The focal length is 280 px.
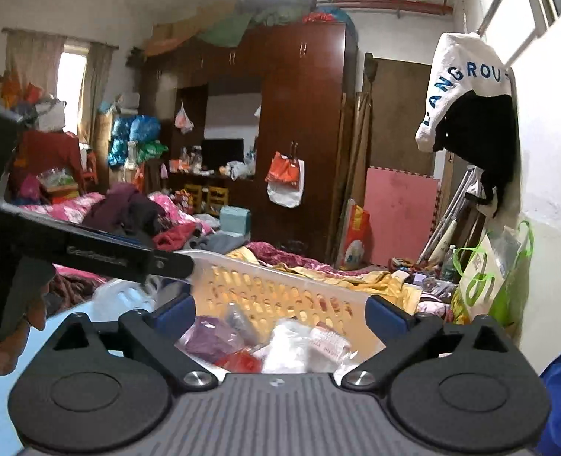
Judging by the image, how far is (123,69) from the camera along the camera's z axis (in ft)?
9.767

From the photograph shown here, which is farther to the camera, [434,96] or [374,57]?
[374,57]

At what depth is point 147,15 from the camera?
2763mm

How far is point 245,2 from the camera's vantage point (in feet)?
7.514

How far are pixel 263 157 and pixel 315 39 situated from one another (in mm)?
1241

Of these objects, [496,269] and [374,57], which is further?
[374,57]

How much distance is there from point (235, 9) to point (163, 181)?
84.83 inches

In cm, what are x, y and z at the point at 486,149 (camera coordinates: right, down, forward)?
(83.4, -32.3, 86.6)

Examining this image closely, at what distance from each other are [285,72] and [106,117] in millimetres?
2327

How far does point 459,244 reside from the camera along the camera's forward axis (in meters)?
1.370

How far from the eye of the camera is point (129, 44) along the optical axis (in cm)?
289.3

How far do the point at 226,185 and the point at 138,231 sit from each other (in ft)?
5.858

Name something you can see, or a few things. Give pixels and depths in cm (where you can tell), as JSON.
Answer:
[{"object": "black bar", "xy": [98, 258]}, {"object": "white bag", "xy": [466, 82], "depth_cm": 82.5}]

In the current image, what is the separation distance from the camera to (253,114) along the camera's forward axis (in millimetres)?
2964

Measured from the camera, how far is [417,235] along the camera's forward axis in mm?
2438

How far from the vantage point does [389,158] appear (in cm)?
252.5

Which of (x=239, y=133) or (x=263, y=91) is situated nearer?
(x=263, y=91)

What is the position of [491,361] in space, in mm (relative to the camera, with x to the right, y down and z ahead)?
(53, 33, 49)
